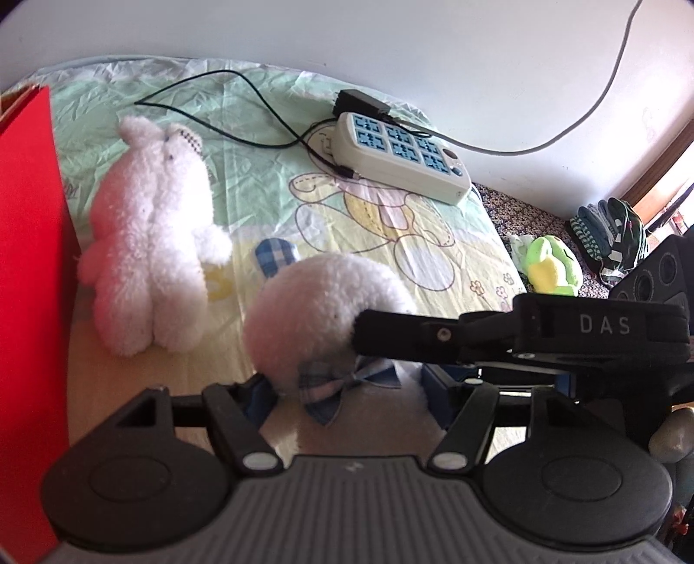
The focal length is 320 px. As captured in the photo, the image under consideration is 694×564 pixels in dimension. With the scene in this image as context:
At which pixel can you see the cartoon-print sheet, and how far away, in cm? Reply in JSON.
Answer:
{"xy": [260, 174], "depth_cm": 27.2}

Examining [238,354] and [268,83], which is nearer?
[238,354]

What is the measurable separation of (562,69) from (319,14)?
0.513 meters

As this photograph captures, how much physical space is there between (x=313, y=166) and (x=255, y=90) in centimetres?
15.2

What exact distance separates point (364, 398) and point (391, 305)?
3.8 centimetres

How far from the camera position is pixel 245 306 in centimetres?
19.8

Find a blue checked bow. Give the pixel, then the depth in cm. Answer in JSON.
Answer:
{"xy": [324, 395], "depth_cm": 11.5}

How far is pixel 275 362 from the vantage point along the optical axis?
0.376 ft

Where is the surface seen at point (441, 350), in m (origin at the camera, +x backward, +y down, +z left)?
(-0.111, 0.022, -0.030)

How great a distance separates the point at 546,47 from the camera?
42.4 centimetres

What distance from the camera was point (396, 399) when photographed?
0.386ft

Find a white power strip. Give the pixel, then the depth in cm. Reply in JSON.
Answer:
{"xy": [404, 156], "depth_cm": 32.5}

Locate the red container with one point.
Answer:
[31, 260]

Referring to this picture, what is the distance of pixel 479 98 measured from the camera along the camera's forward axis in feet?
1.756

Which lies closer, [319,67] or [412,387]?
[412,387]

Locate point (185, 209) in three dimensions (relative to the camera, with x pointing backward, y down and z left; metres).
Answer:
(-0.156, -0.044, 0.095)

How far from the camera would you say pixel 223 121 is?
29.8 cm

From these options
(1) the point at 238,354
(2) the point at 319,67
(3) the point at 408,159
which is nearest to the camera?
(1) the point at 238,354

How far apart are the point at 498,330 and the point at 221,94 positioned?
15.79 inches

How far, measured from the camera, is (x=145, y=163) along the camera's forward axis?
137mm

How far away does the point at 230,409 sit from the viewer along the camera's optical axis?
0.261 feet
